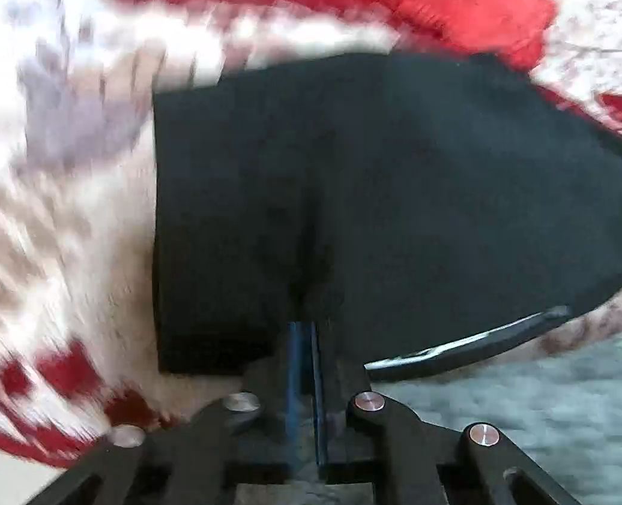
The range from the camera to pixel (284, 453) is 0.07 meters.
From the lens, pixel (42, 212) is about 0.15 meters away.
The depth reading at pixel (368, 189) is 0.19 meters.
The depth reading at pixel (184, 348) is 0.15 meters.
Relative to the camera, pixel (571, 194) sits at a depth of 0.22 meters.
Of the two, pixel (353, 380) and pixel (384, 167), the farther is pixel (384, 167).
